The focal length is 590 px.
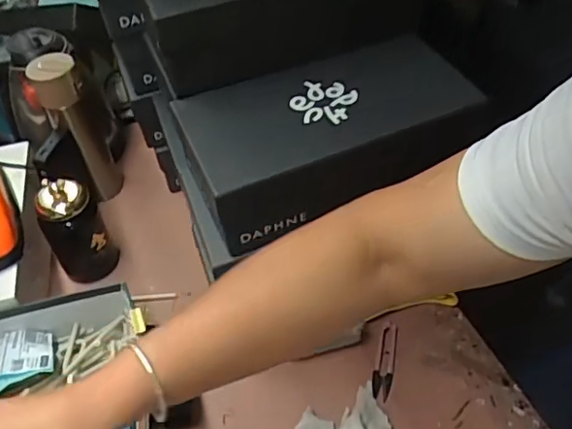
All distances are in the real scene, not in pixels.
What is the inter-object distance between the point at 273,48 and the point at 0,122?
1.655 ft

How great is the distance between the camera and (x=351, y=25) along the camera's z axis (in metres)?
0.71

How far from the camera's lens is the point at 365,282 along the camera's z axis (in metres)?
0.40

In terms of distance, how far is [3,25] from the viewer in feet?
3.30

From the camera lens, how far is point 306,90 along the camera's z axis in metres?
0.63

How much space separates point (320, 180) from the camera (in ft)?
1.93

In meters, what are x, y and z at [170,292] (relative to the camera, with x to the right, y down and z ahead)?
(-0.160, 0.108, 0.814)

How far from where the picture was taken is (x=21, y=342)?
687mm

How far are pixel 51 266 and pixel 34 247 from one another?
1.45 inches

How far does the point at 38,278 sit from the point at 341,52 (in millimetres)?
511

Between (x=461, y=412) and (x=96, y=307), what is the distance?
0.46 metres

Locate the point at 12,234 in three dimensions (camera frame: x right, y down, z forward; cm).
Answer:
(-33.3, 2.4, 71.7)

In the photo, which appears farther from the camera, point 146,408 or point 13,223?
point 13,223

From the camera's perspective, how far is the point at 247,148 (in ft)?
1.84

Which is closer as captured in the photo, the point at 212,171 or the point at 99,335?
the point at 212,171

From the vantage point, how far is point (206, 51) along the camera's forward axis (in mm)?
618

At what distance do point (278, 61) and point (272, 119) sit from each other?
0.12 meters

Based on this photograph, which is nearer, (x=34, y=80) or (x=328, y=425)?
(x=328, y=425)

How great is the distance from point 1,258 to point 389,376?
485 millimetres

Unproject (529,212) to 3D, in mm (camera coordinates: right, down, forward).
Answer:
(130, -1, 313)

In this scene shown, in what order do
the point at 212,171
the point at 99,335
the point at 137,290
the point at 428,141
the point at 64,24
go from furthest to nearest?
1. the point at 64,24
2. the point at 137,290
3. the point at 99,335
4. the point at 428,141
5. the point at 212,171

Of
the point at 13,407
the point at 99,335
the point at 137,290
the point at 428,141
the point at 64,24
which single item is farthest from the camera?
the point at 64,24

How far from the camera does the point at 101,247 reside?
80.4cm
